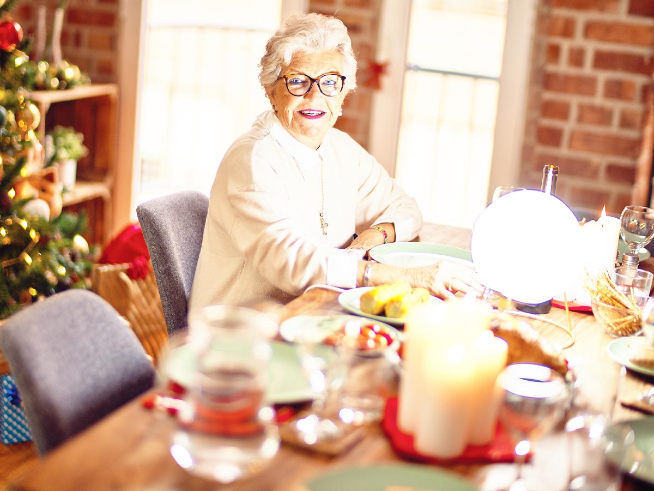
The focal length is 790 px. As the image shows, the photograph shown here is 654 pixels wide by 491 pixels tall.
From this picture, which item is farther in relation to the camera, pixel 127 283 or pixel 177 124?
pixel 177 124

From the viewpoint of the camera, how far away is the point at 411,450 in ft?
3.32

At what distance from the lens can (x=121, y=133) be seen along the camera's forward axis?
12.0 feet

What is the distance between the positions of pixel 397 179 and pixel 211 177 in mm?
921

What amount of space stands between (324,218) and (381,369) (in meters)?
1.15

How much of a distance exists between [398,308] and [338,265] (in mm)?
282

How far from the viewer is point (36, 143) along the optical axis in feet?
9.57

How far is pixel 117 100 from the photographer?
3609mm

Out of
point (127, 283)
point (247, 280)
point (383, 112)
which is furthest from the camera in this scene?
point (383, 112)

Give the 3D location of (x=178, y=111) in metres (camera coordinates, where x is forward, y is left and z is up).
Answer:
(3.70, 0.70, 0.63)

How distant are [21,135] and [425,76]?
160 centimetres

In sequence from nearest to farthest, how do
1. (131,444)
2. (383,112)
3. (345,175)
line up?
1. (131,444)
2. (345,175)
3. (383,112)

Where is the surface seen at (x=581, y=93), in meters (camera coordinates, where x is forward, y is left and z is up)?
(2.95, -0.95, 0.57)

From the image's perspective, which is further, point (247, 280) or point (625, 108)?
point (625, 108)

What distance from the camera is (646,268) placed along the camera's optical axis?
210cm

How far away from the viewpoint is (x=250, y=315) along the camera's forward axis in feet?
3.13

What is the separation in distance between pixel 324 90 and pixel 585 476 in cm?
139

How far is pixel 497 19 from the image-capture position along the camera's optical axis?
10.2 feet

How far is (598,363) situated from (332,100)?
40.6 inches

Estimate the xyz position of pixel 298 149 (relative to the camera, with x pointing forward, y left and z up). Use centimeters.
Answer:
(209, 7, 25)

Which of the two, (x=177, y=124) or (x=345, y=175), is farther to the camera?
(x=177, y=124)

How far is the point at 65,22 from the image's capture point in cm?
364

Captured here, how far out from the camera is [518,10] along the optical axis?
3.03 m
